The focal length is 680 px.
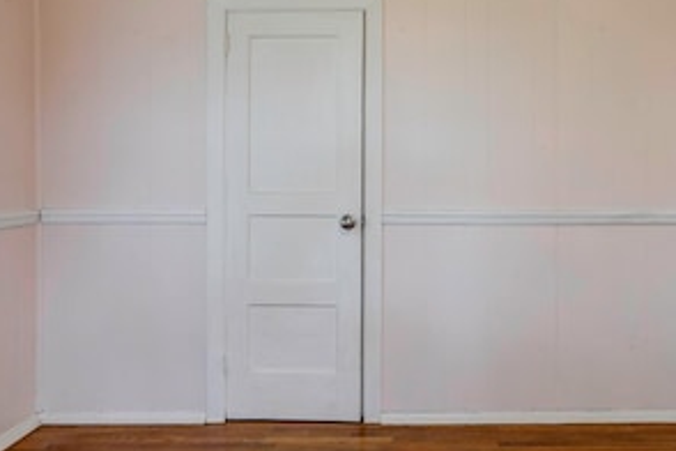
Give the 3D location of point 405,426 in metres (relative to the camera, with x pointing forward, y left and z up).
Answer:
(3.13, -0.32, -0.90)

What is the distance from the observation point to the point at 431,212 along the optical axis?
10.0 ft

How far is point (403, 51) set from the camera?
302 centimetres

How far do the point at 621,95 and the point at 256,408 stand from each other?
2200 mm

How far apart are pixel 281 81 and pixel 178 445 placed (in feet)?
5.33

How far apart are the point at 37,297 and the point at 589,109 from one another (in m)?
2.66

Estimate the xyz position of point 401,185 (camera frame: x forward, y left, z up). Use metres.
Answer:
(3.08, -0.30, 0.19)

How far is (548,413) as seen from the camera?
10.1ft

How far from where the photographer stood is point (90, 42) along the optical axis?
10.5 feet

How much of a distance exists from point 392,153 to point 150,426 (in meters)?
1.65

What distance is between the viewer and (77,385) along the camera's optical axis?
3.35m

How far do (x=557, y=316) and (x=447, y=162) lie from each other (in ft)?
2.85

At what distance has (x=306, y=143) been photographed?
312cm

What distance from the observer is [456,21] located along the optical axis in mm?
2977

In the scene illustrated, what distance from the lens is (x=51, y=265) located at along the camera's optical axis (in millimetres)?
3322

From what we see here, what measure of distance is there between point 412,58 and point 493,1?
0.45 meters

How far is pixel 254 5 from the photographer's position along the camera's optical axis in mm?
3076

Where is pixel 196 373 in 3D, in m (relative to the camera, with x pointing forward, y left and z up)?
(3.29, 0.62, -0.67)
